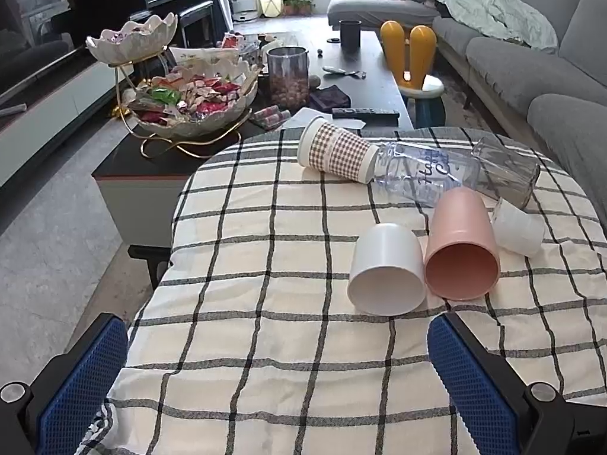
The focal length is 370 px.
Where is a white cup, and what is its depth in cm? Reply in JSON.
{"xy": [385, 270], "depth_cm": 27.8}
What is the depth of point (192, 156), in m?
0.72
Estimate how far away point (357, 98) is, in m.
0.90
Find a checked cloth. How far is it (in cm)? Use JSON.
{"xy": [282, 402], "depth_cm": 25.7}
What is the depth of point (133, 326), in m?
0.32
